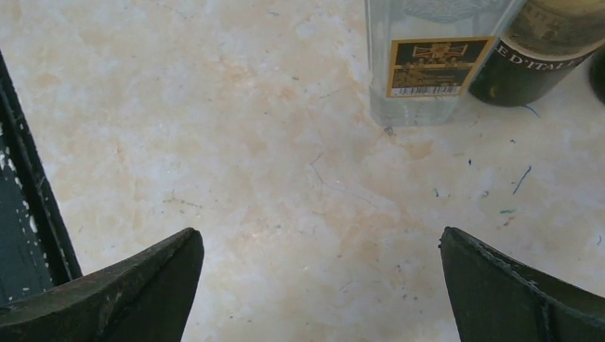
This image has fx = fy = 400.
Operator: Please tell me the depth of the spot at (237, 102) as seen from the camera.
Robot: Around 33.0 centimeters.
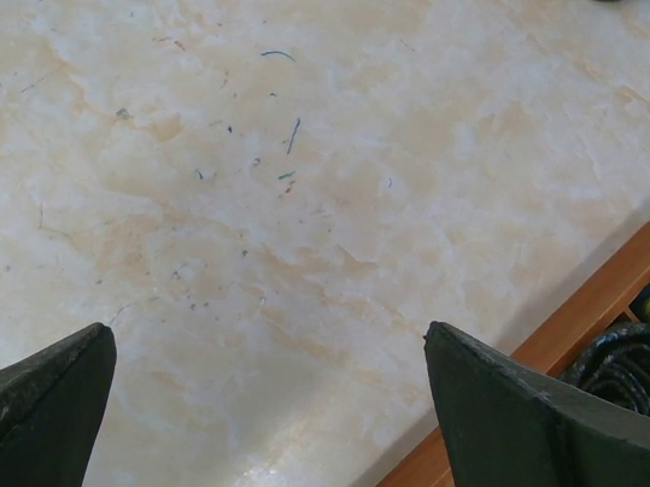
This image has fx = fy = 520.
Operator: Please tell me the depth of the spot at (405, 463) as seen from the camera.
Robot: Around 29.4 centimeters.
